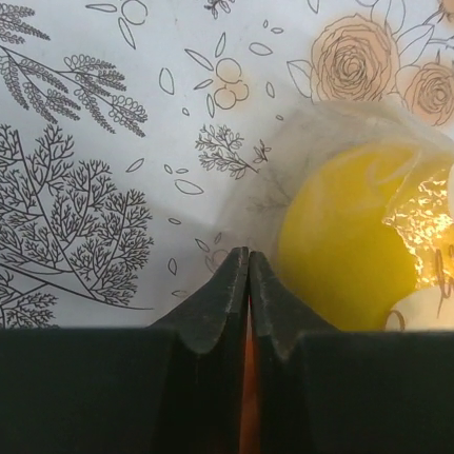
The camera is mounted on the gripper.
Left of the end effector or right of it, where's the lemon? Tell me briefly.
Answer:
Easy: right.
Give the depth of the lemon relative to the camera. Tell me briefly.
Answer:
Estimated at 115 millimetres.
